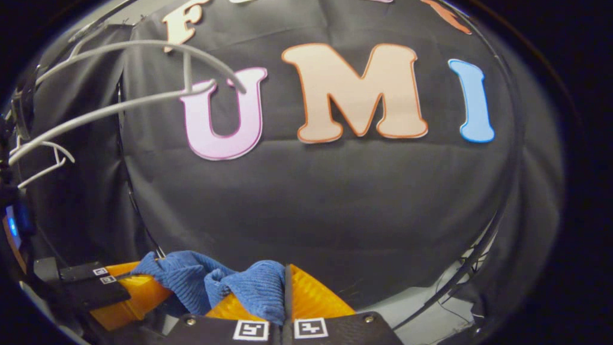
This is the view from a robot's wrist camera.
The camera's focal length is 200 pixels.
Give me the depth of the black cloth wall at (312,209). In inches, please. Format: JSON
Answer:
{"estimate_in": 21.1}
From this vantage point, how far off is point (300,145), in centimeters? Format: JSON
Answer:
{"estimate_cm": 49.6}
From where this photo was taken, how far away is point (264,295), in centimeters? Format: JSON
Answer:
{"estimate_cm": 8.3}
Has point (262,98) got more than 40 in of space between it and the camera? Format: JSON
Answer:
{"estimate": false}
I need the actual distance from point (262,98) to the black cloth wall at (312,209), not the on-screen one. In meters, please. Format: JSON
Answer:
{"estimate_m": 0.379}
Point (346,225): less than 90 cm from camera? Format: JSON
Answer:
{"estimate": true}
